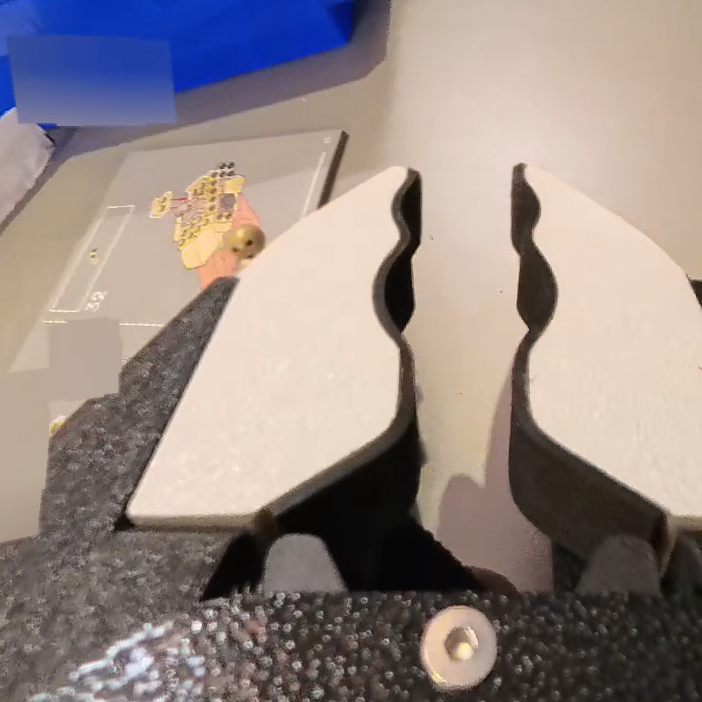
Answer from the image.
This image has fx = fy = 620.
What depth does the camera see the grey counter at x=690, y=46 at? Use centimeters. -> 19.7 cm.
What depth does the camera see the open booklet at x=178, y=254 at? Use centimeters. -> 28.0 cm.
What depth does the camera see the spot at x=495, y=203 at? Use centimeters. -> 21.4 cm.
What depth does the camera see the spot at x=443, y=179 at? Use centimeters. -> 23.0 cm.
